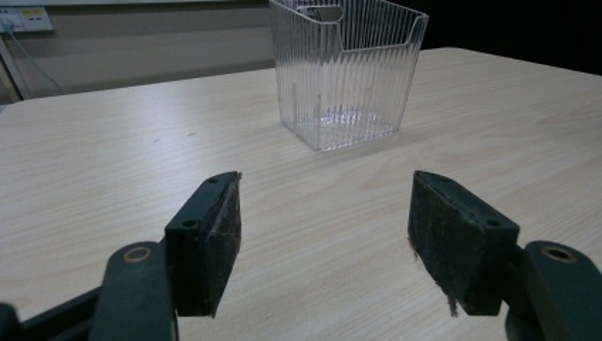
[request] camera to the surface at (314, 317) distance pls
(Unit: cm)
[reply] ~14.1 cm
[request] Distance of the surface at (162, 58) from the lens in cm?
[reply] ~141.2 cm
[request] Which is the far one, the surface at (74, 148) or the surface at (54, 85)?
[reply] The surface at (54, 85)
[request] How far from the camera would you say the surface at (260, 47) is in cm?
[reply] ~158.7 cm
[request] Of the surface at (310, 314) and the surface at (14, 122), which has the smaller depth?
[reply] The surface at (310, 314)
